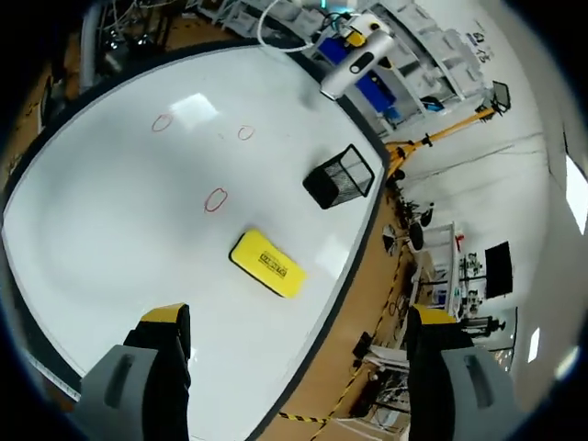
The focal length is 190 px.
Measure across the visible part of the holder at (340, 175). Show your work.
Physical size ~ 12.1 cm
Opposite edges: (314, 200), (367, 164)
Size in pixels = sqrt((367 - 314)**2 + (200 - 164)**2) = 64 px
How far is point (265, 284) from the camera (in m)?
0.25
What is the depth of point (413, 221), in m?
2.43
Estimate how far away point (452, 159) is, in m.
1.72
